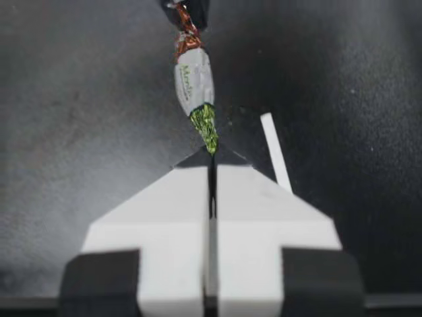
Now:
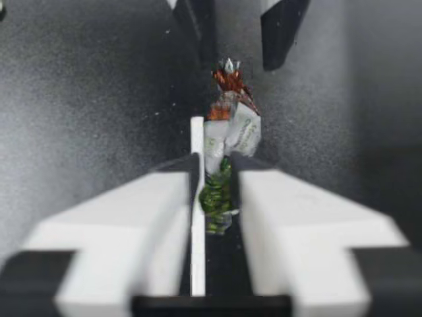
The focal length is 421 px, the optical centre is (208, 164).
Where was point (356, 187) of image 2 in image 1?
out of view
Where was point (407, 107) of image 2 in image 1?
out of view
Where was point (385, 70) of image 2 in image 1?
out of view
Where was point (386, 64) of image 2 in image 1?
out of view
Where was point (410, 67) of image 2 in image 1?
out of view
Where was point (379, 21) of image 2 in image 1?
out of view
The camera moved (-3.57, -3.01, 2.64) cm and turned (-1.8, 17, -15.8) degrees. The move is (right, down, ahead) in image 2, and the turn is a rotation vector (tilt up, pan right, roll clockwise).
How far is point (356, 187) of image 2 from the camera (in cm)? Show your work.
Match in image 1: out of view, so can't triangulate
Depth ≈ 31.7 cm
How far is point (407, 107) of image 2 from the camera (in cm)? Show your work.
Match in image 1: out of view, so can't triangulate
Depth ≈ 33.9 cm
